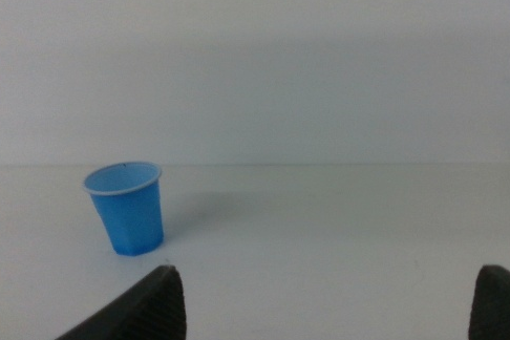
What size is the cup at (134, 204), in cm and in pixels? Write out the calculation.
Actual size ≈ 9.5 cm
Edges: (115, 164), (155, 248)
Apparent size = √((155 − 115)² + (248 − 164)²) = 93 px
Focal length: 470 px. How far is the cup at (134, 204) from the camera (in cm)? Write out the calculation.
Depth = focal length × actual size ÷ apparent size = 470 × 9.5 ÷ 93 = 48.0 cm
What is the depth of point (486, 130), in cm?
61.8
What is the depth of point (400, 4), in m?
0.562
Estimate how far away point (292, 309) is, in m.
0.388
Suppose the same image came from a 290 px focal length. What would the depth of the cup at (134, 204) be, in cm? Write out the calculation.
Depth = focal length × actual size ÷ apparent size = 290 × 9.5 ÷ 93 = 29.6 cm
